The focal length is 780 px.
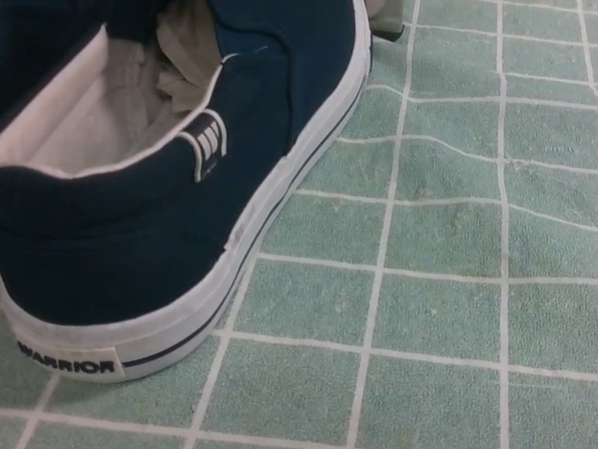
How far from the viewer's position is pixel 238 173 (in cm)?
27.9

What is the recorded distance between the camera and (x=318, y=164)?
350mm

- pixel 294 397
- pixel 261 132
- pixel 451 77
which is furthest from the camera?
pixel 451 77

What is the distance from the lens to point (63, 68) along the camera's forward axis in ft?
0.95

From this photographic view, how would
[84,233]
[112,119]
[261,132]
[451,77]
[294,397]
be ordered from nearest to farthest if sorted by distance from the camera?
[84,233], [294,397], [261,132], [112,119], [451,77]

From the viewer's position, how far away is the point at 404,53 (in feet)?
1.38

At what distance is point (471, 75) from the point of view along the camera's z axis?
0.41m

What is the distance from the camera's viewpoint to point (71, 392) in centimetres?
26.1

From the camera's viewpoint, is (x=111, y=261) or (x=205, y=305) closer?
(x=111, y=261)

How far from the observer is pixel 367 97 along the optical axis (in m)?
0.39

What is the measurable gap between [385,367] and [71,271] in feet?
0.34

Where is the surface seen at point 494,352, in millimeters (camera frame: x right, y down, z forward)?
(69, 45, 270)

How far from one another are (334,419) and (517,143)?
6.96 inches

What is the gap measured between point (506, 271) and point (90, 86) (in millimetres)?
172

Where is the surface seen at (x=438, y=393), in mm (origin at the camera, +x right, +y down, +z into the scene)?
(47, 57, 258)

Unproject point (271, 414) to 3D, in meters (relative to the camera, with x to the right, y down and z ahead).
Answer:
(-0.009, 0.061, 0.253)

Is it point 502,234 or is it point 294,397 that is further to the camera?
point 502,234

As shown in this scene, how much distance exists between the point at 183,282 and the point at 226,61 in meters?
0.09

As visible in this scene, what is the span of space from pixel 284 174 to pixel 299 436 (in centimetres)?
10.9

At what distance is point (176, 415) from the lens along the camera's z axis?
254 millimetres

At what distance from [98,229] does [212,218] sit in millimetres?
42

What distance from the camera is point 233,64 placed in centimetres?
29.6

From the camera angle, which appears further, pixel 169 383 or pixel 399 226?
pixel 399 226
